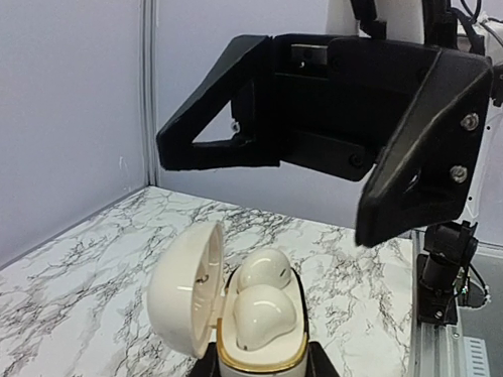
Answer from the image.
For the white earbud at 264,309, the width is 0.014 metres.
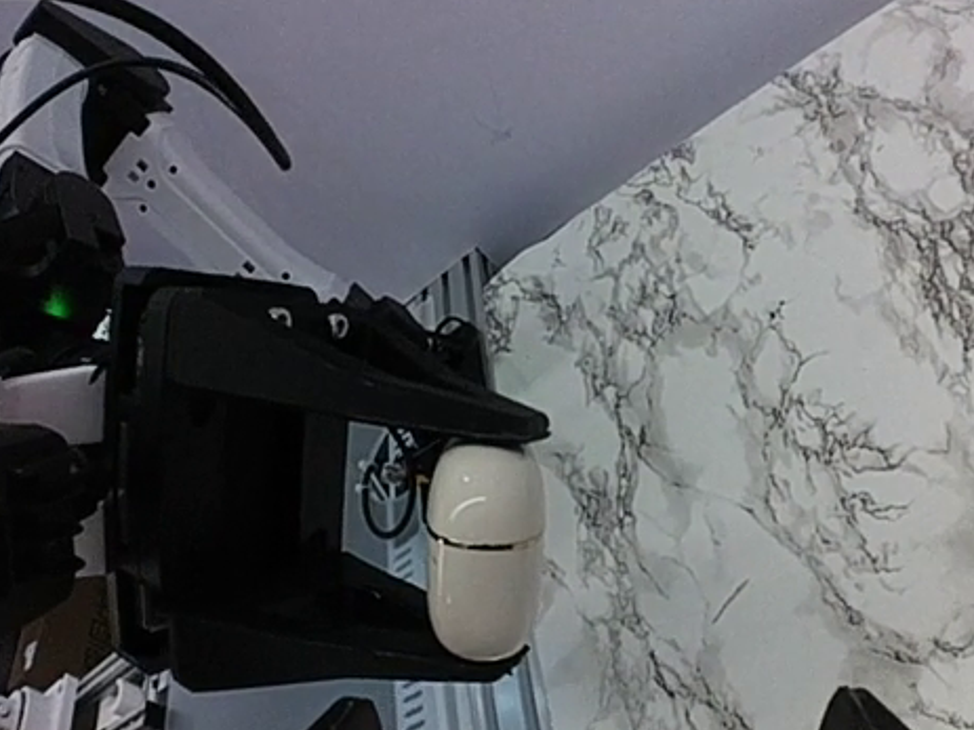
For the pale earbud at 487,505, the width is 0.020 metres.
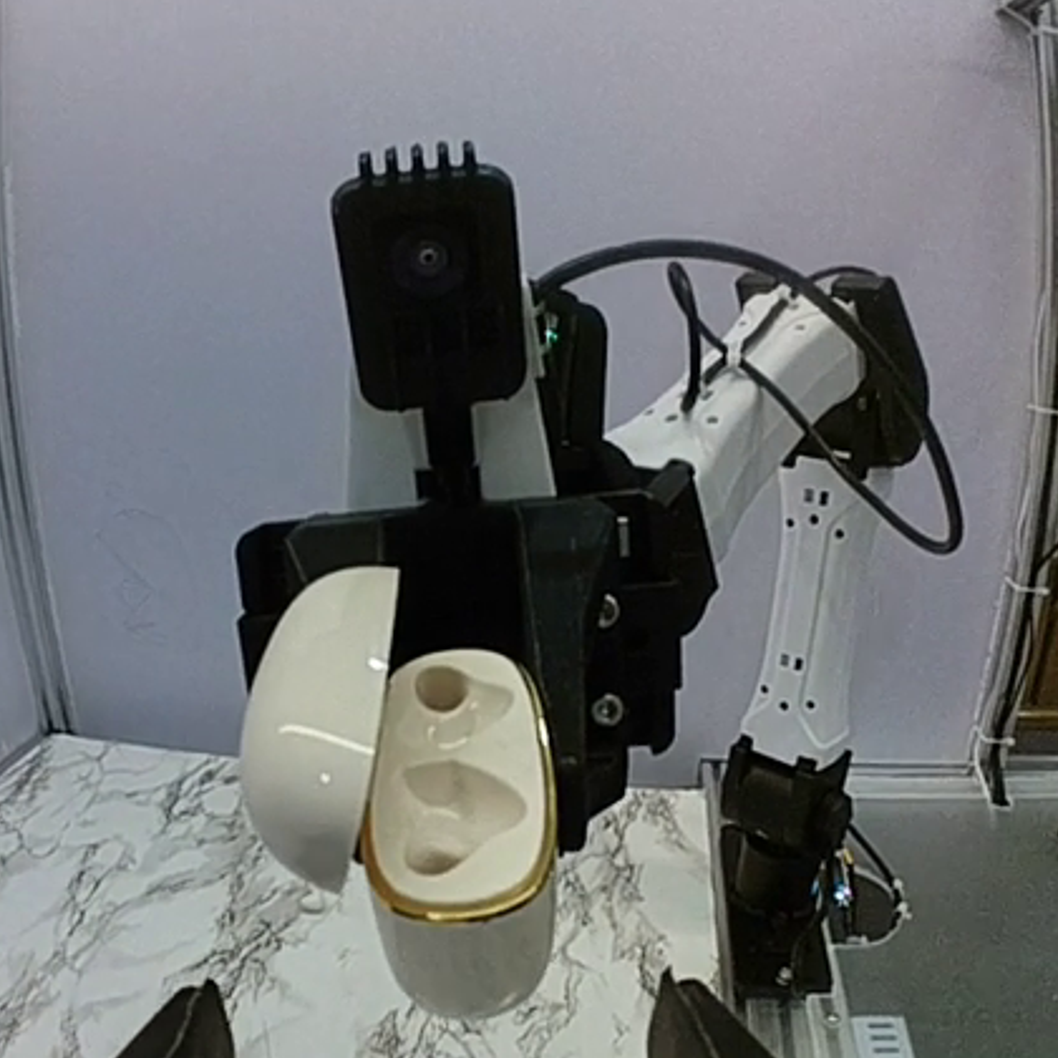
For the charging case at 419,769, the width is 0.048 metres.
